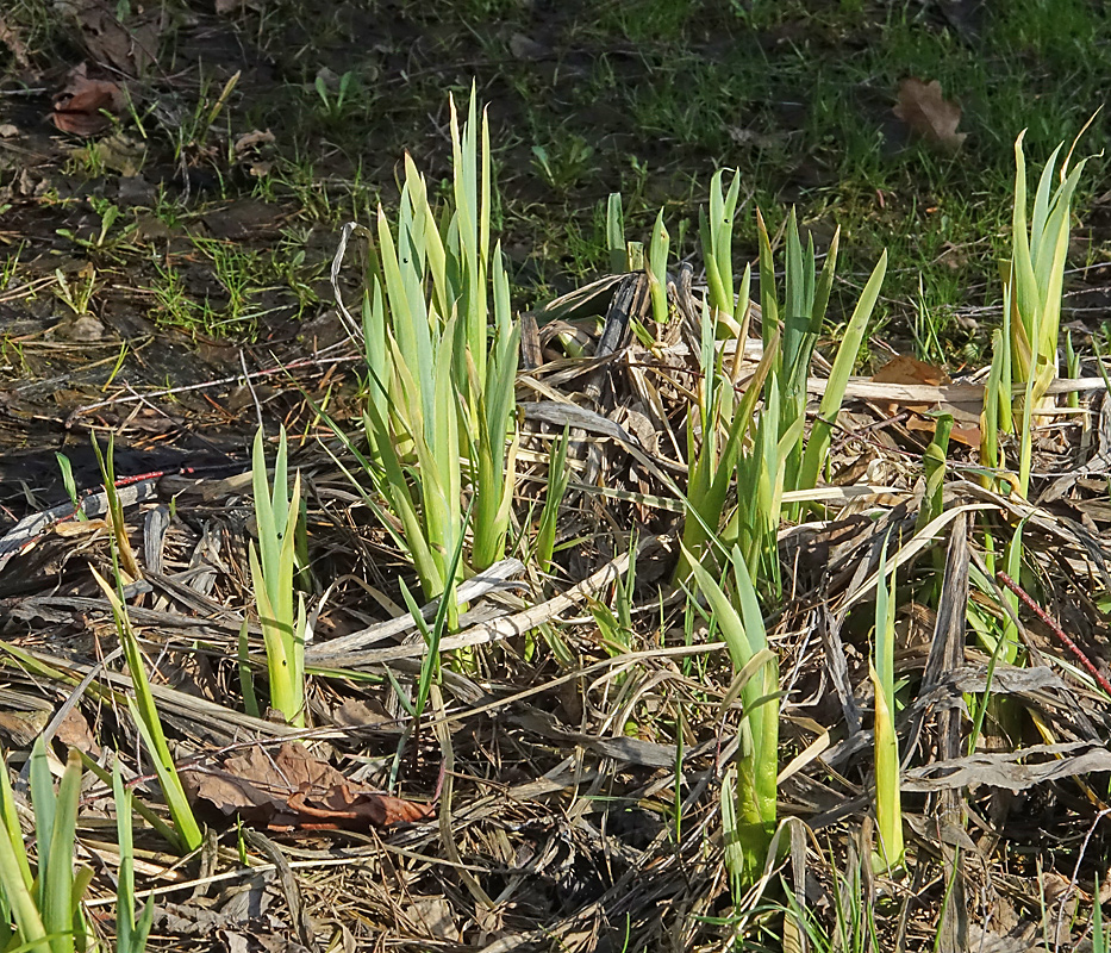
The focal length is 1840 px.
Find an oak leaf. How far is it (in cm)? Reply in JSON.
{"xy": [930, 113], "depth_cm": 158.9}
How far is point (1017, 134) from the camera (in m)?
1.60
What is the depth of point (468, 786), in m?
0.92
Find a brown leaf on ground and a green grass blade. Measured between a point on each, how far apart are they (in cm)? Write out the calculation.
Brown leaf on ground: at (294, 792), depth: about 87.9 cm
Green grass blade: at (840, 380), depth: about 97.2 cm
Difference in the image plane: about 34.2 cm
Depth difference = 97.2 - 87.9 = 9.3 cm
Straight-line distance = sqrt(difference in the image plane^2 + depth difference^2) = sqrt(34.2^2 + 9.3^2) = 35.4 cm
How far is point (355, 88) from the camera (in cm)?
168.9
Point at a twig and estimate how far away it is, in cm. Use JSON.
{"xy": [211, 384], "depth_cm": 125.5}
